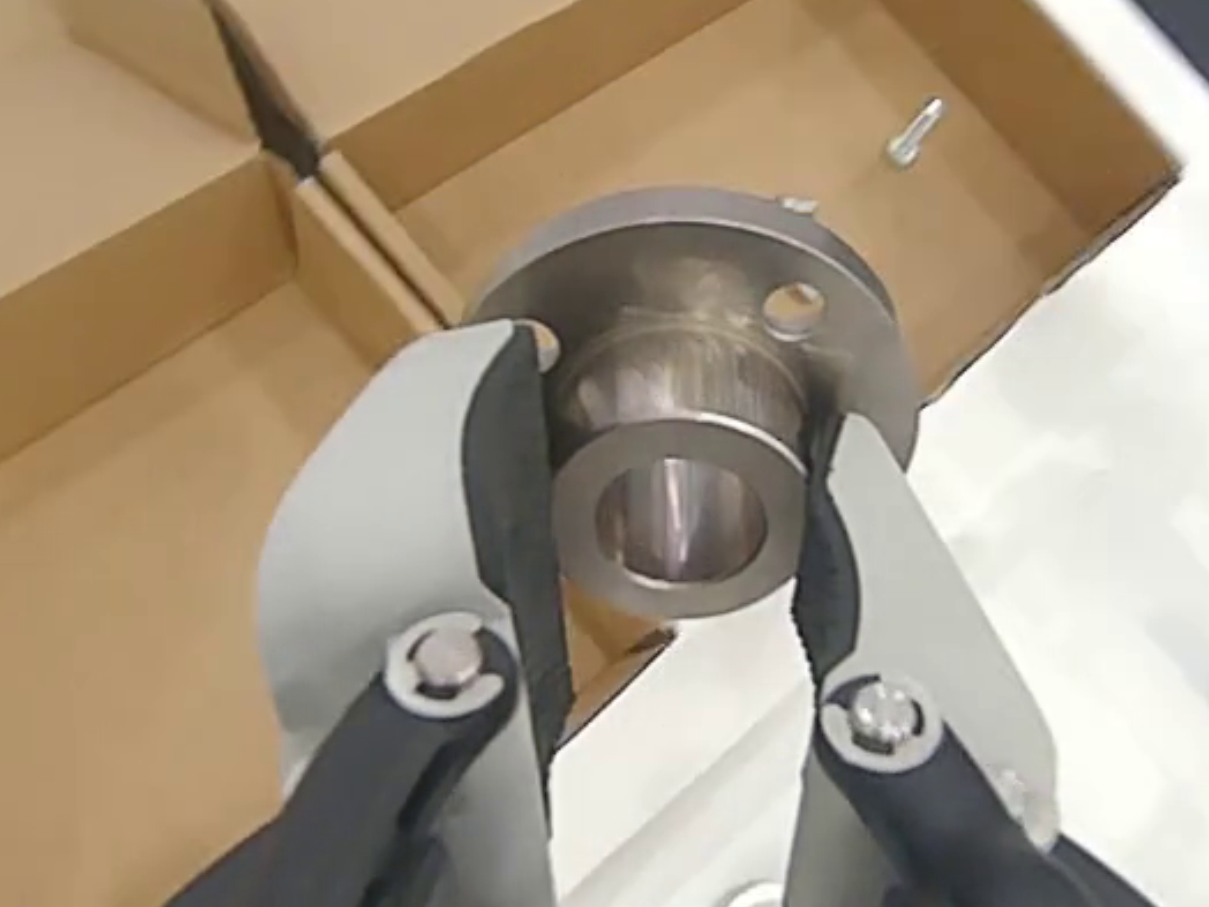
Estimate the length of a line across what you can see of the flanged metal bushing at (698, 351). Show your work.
Real size ≈ 4.8 cm
Edges: (642, 190), (779, 584)
Size in pixels = √((779 − 642)² + (584 − 190)²) = 417 px
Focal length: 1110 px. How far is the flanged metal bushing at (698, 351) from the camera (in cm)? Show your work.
Depth = focal length × real size / size in pixels = 1110 × 4.8 / 417 = 12.8 cm
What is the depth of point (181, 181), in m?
0.38
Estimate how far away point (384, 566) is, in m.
0.09
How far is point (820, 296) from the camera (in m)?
0.12
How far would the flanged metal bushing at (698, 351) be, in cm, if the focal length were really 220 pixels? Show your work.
Depth = focal length × real size / size in pixels = 220 × 4.8 / 417 = 2.5 cm
